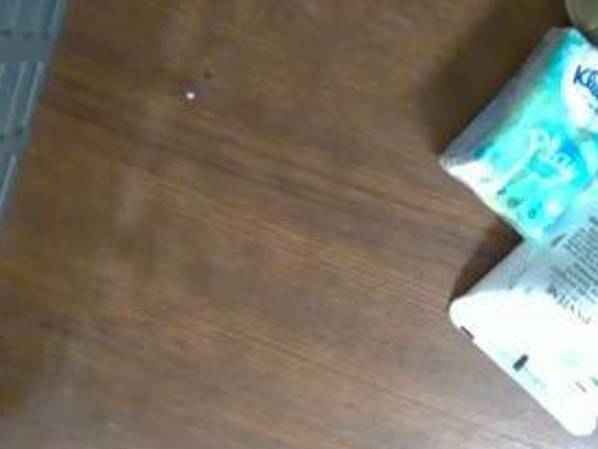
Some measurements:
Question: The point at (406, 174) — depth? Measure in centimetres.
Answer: 31.3 cm.

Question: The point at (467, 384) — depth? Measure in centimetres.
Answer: 33.0 cm.

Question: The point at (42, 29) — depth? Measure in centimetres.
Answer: 26.0 cm.

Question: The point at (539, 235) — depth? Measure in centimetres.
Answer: 29.2 cm.

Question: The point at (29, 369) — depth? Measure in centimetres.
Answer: 33.8 cm.

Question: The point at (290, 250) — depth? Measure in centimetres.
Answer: 32.2 cm.

